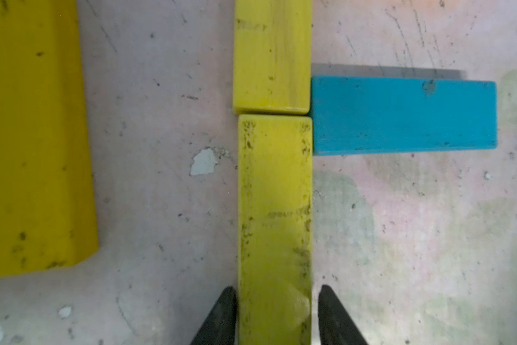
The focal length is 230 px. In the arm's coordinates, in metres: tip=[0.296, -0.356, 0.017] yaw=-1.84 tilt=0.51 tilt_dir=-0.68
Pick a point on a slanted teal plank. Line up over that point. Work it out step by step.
Slanted teal plank: pixel (371, 115)
Going straight down, the gripper lands at: (277, 289)
Gap right in the image ~ 0.037 m
Gap up in the image ~ 0.067 m
Image right, in the arm's axes = (cos(yaw), sin(yaw)) = (cos(-1.84), sin(-1.84)) = (-0.266, -0.964)
Image up, in the arm's axes = (-sin(yaw), cos(yaw)) = (0.964, -0.266)
Move = gap right * image right + gap up * image up = 0.037 * (-0.266, -0.964) + 0.067 * (0.964, -0.266) = (0.055, -0.053) m
Goal = tip + move = (0.296, -0.356) + (0.055, -0.053) = (0.351, -0.409) m
Length of the move = sqrt(0.055**2 + (-0.053)**2) = 0.076 m
Lined up before moving (within 0.02 m)? 0.076 >= 0.02, so no
